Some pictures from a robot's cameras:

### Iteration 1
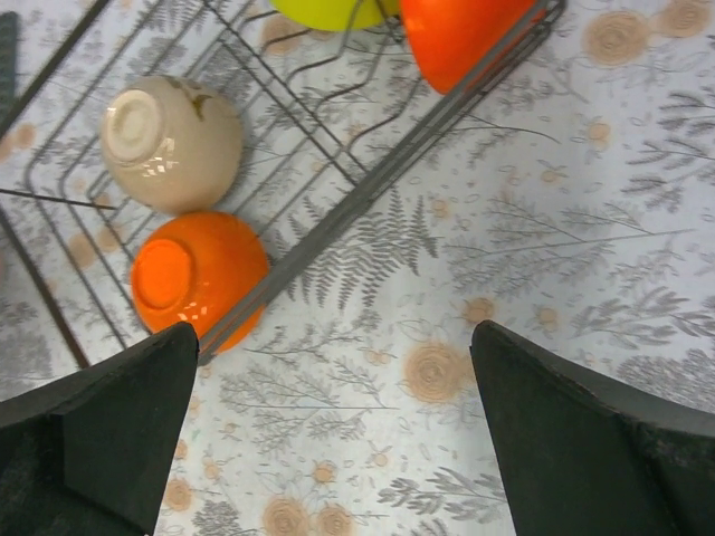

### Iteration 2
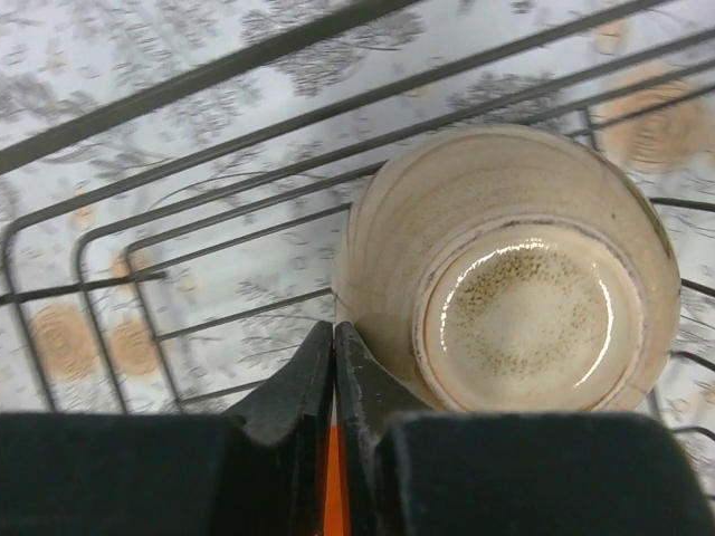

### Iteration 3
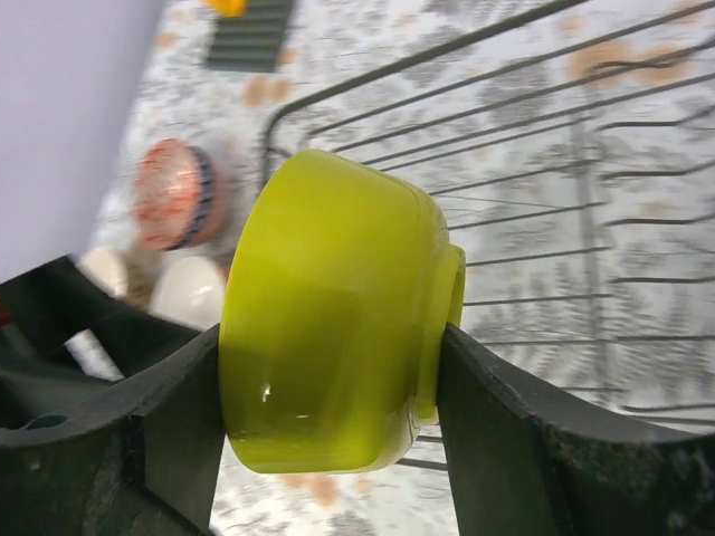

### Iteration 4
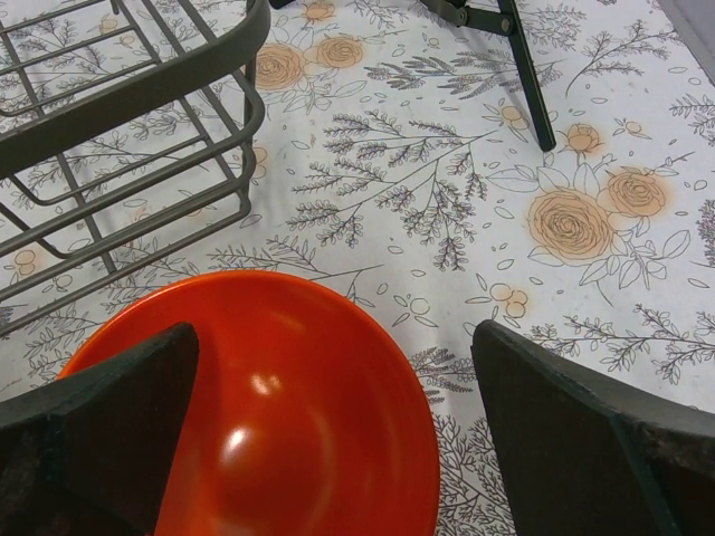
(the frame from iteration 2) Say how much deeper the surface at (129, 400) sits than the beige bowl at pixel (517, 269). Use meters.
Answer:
Subtracting the depth of the beige bowl at pixel (517, 269) from that of the surface at (129, 400) gives 0.122 m.
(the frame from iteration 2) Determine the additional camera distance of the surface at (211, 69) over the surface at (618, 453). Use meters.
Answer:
Along the depth axis, the surface at (211, 69) lies beyond the surface at (618, 453) by 0.180 m.
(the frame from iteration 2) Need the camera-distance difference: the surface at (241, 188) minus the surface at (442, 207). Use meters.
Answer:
From the camera, the surface at (241, 188) is more distant than the surface at (442, 207) by 0.098 m.
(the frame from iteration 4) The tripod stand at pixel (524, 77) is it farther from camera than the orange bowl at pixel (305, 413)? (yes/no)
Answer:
Yes
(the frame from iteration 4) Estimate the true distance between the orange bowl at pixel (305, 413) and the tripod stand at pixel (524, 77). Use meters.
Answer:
The orange bowl at pixel (305, 413) and the tripod stand at pixel (524, 77) are 0.195 m apart.
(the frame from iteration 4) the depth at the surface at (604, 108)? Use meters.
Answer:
Along the camera's viewing axis, the surface at (604, 108) is 0.267 m out.
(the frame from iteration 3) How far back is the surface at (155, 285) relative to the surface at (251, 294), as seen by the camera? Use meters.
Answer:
The surface at (155, 285) sits deeper in the scene than the surface at (251, 294), by 0.489 m.
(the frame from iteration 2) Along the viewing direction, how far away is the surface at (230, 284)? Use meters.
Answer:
The surface at (230, 284) lies at roughly 0.224 m from the camera.
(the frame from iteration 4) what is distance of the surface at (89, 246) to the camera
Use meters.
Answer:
In camera coordinates, the surface at (89, 246) has a depth of 0.198 m.
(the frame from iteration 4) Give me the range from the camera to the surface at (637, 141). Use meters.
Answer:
The range from the camera to the surface at (637, 141) is 0.257 m.
